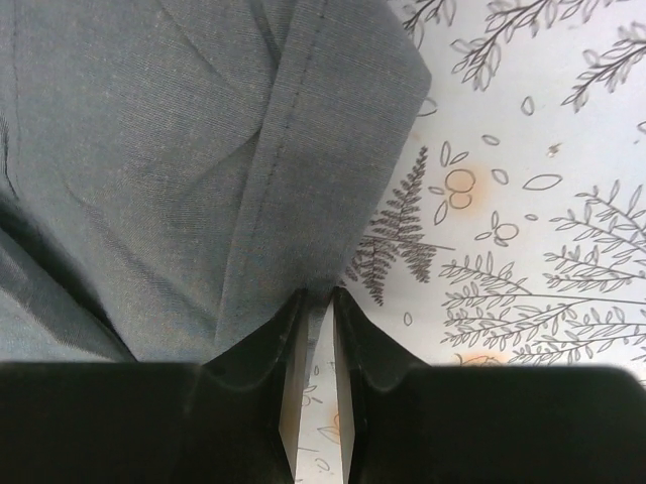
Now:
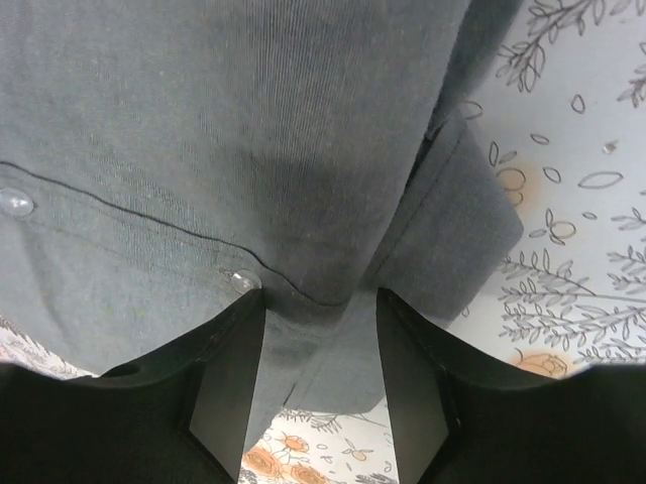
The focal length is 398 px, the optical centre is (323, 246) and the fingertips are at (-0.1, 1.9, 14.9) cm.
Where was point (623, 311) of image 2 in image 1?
[554, 308]
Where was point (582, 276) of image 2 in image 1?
[521, 277]
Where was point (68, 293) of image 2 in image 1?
out of view
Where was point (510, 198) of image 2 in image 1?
[459, 200]
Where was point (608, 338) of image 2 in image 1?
[539, 335]
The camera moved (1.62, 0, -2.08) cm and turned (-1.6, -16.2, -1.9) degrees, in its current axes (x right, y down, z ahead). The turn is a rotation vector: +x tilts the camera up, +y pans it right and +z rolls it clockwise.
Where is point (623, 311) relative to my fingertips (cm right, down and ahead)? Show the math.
Same point in image 1: (554, 308)
Lens distortion: small
Without the rotation = (554, 308) rotated by (1.6, 16.2, 1.9) degrees = (735, 322)
Shift in x = 735 − 623 = 112 px
Pixels from centre = 735 − 323 = 412 px
Depth = (focal length × move right − pixels from centre × move ahead) ÷ shift = (398 × 1.62 − 412 × (-2.08)) ÷ 112 = (644.76 − (-856.96)) ÷ 112 = 1501.72 ÷ 112 = 13.4 cm
Right of the camera ≈ 10.3 cm
Down from the camera ≈ 2.2 cm
Offset = (right, down, depth) − fingertips = (10.3, 2.2, 13.4) − (-0.1, 1.9, 14.9) = (10.4, 0.3, -1.5) cm
Between the fingers? no
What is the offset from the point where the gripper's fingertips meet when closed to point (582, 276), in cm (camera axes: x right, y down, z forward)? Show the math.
Same point in image 1: (521, 277)
Lens distortion: small
Without the rotation = (521, 277) rotated by (1.6, 16.2, 1.9) degrees = (688, 281)
Shift in x = 688 − 582 = 106 px
Pixels from centre = 688 − 323 = 365 px
Depth = (focal length × move right − pixels from centre × move ahead) ÷ shift = (398 × 1.62 − 365 × (-2.08)) ÷ 106 = (644.76 − (-759.2)) ÷ 106 = 1403.96 ÷ 106 = 13.2 cm
Right of the camera = (x − centre x) × depth ÷ focal length = (582 − 323) × 13.2 ÷ 398 = 8.6 cm
Down from the camera = (y − centre y) × depth ÷ focal length = (276 − 246) × 13.2 ÷ 398 = 1.0 cm
Offset = (right, down, depth) − fingertips = (8.6, 1.0, 13.2) − (-0.1, 1.9, 14.9) = (8.7, -0.9, -1.7) cm
Between the fingers? no
